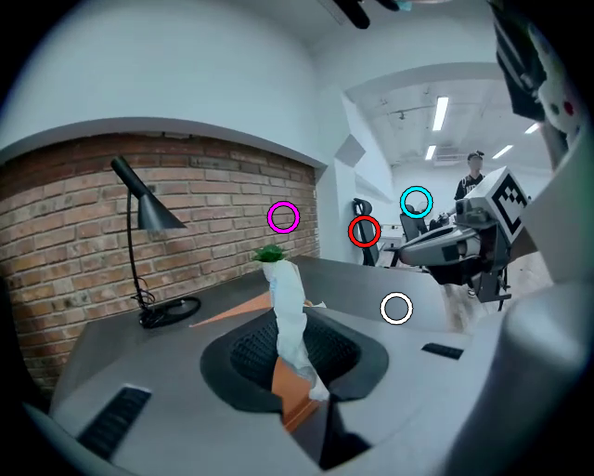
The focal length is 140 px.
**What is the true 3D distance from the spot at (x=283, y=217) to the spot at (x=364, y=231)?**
About 0.638 meters apart.

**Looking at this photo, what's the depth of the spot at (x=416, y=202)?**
It's roughly 4.090 meters from the lens.

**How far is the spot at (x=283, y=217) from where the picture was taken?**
0.897 meters, roughly.

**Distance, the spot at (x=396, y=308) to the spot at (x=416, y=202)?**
Around 5.739 meters, point to point.

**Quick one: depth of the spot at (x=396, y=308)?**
I'd say 0.351 meters.

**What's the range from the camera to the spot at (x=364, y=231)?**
About 1.037 meters.

